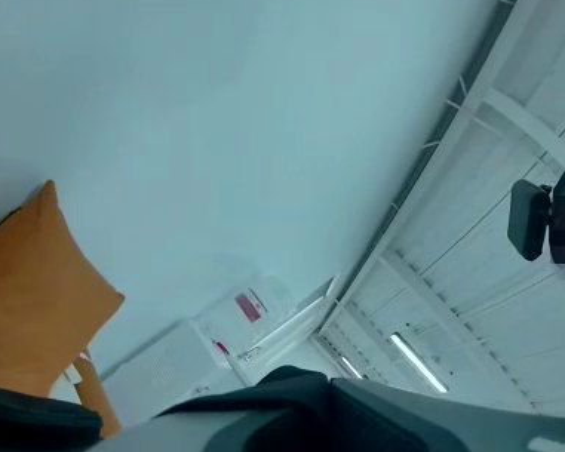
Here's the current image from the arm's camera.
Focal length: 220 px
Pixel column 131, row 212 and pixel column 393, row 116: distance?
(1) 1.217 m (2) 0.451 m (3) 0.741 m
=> (1)
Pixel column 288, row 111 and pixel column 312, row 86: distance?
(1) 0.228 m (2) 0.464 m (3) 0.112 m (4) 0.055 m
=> (3)
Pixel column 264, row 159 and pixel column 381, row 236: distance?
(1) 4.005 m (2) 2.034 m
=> (2)
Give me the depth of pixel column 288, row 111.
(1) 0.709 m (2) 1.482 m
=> (1)
